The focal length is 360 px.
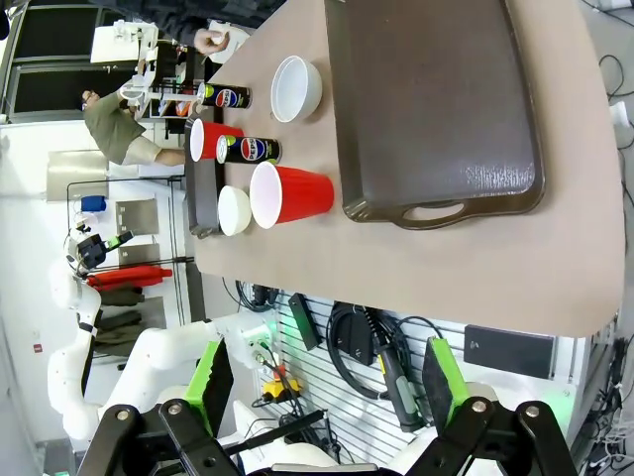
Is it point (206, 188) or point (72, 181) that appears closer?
point (206, 188)

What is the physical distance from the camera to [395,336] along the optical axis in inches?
26.27

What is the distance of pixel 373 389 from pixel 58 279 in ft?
3.07

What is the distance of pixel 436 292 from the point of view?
16.68 inches

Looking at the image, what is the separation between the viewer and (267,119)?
70.3 cm

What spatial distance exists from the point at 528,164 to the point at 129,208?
4.37 meters

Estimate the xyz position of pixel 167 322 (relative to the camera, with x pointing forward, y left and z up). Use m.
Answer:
(4.263, 1.975, -0.987)

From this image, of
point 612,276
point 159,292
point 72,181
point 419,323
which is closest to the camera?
point 612,276

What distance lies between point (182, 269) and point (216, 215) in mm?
3707

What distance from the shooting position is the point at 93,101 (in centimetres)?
257.6

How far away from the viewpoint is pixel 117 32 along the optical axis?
212.7 cm

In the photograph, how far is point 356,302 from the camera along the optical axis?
0.55 m

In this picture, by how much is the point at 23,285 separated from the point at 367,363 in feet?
13.81

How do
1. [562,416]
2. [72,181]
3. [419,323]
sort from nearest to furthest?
[562,416], [419,323], [72,181]

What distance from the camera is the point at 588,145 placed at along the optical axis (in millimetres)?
255

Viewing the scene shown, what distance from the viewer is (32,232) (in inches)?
123.20

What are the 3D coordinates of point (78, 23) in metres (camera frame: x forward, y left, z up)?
(3.001, 2.917, 2.667)

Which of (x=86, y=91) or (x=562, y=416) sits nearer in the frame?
(x=562, y=416)

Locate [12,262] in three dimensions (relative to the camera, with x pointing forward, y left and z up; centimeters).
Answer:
(298.4, 349.7, -18.6)

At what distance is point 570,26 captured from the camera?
240mm

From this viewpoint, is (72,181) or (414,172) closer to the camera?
(414,172)

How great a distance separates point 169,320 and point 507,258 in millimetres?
4567

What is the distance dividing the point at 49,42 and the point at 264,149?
4367mm
